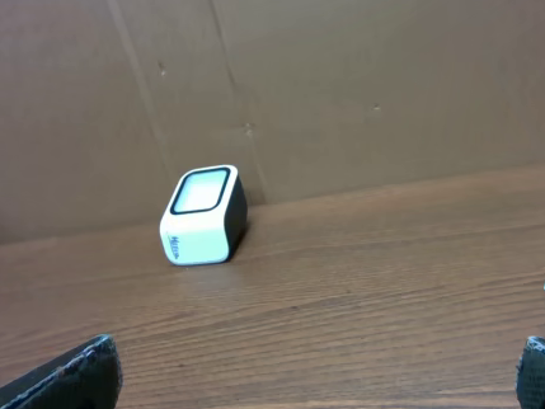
distance from camera to the point at (24,194)?
A: 76cm B: 135cm
A: 76cm

distance from camera to the point at (478,249)?
A: 193cm B: 41cm C: 89cm D: 416cm
B: 41cm

distance from camera to the point at (52,62)?
A: 18cm B: 64cm C: 120cm D: 34cm
B: 64cm

distance from camera to the point at (118,386)?
A: 7cm B: 10cm
B: 10cm

distance from camera to the point at (128,235)?
A: 129cm B: 69cm
B: 69cm

distance from camera to the point at (79,395)?
A: 14cm B: 25cm C: 8cm
C: 8cm

What's the as-the-crow-flies distance from the point at (79,395) to the point at (52,62)?
A: 231cm B: 68cm C: 37cm D: 125cm
B: 68cm

